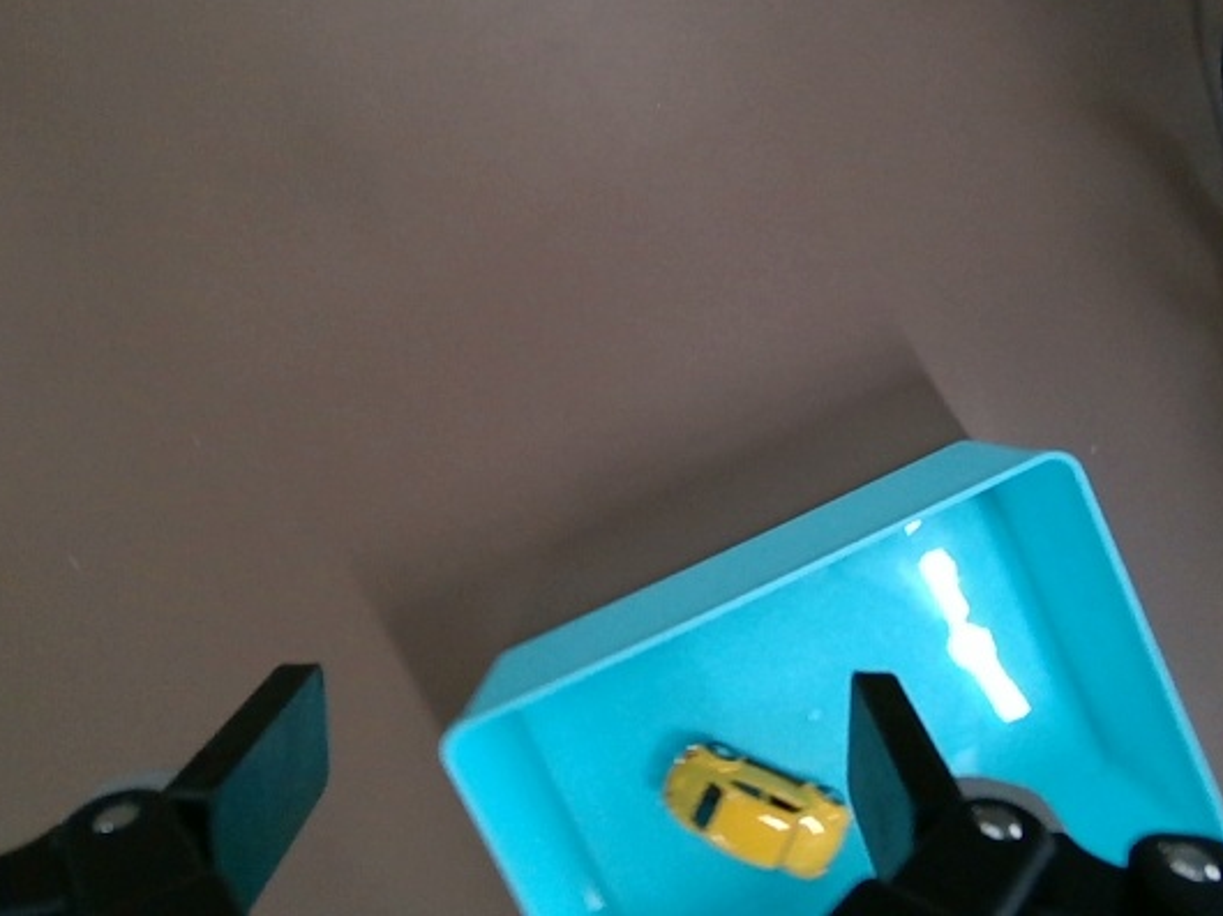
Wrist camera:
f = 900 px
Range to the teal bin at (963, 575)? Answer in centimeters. 50.9 centimeters
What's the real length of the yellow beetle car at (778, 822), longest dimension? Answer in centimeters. 10.2 centimeters
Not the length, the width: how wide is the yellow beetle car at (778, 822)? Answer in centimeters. 4.8 centimeters
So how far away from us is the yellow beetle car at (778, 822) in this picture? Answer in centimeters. 48.1 centimeters
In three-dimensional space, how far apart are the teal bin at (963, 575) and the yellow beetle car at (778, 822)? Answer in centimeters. 17.0 centimeters
